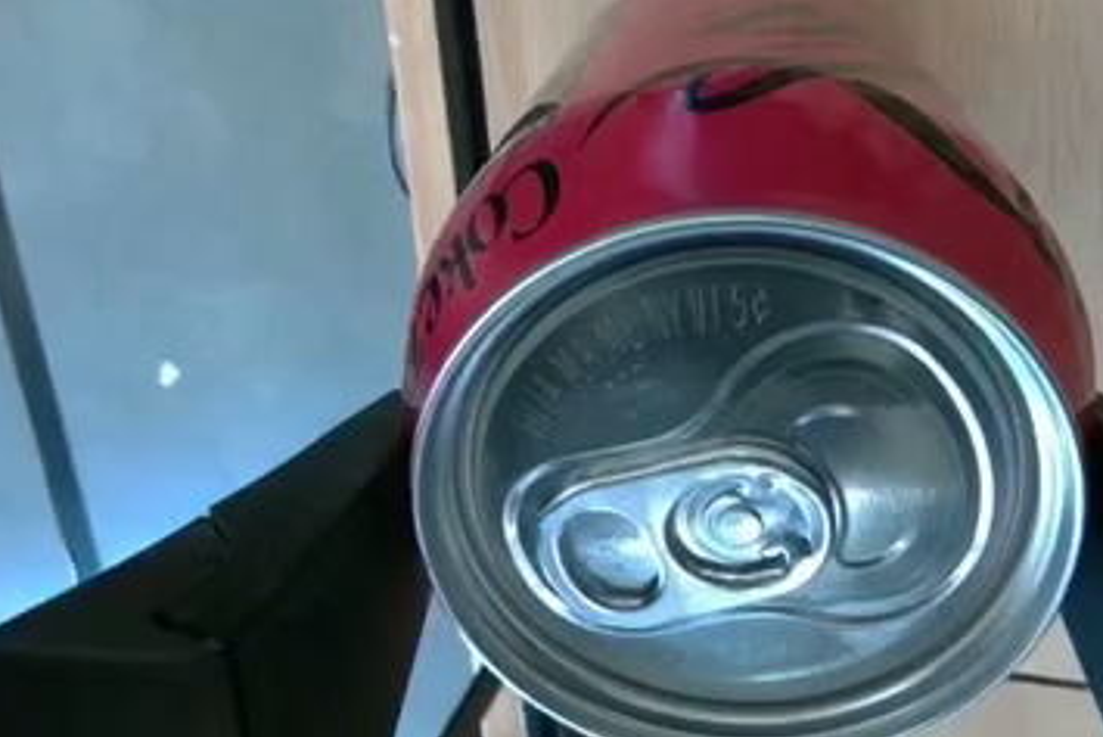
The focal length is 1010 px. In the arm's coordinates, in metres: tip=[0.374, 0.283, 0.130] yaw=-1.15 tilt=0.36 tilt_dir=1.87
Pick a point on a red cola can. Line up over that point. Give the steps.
Red cola can: at (750, 468)
Going straight down, the gripper lands at: (736, 438)
Gap right in the picture ≈ 0.009 m
Gap up in the picture ≈ 0.012 m (as if seen from straight overhead; perspective puts the point's pixel below the landing spot)
Picture right, in the arm's axes = (cos(yaw), sin(yaw)) = (cos(-1.15), sin(-1.15)) = (0.408, -0.913)
Picture up, in the arm's axes = (-sin(yaw), cos(yaw)) = (0.913, 0.408)
Move = gap right × picture right + gap up × picture up = 0.009 × (0.408, -0.913) + 0.012 × (0.913, 0.408) = (0.015, -0.003) m
New position = tip + move = (0.374, 0.283) + (0.015, -0.003) = (0.389, 0.280) m
Length of the move = √(0.015² + (-0.003)²) = 0.015 m
Lined up before moving (within 0.02 m)? 0.015 < 0.02, so yes
